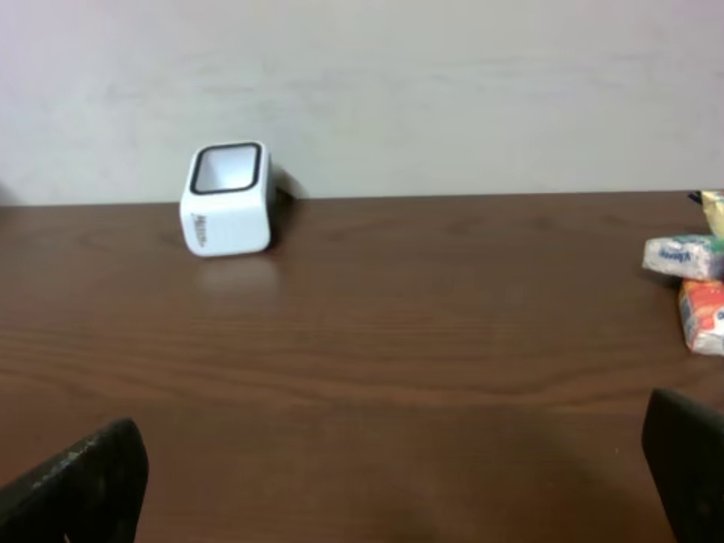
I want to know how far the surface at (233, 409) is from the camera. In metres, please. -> approximately 0.335 m
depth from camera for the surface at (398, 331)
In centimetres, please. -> approximately 39.0 cm
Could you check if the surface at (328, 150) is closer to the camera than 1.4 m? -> yes
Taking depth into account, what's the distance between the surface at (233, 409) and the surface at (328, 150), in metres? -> approximately 0.363 m
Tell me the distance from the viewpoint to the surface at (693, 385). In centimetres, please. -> approximately 31.2 cm
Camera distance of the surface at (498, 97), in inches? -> approximately 21.2 in
